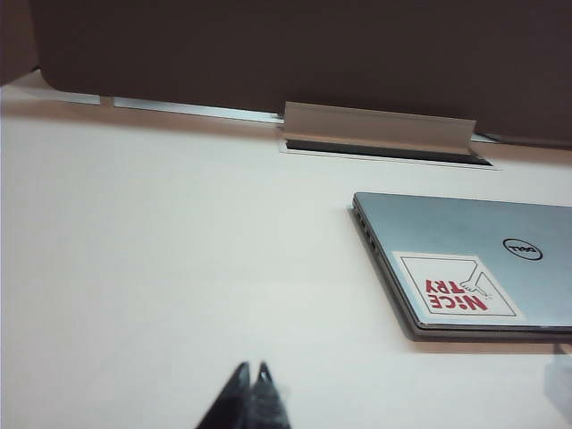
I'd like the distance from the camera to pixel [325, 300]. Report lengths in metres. 0.355 m
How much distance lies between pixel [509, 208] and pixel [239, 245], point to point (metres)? 0.354 m
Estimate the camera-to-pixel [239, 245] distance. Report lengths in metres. 0.411 m
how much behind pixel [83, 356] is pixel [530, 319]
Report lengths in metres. 0.063 m
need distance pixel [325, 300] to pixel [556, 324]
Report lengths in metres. 0.191 m
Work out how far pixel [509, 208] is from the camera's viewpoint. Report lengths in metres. 0.524 m
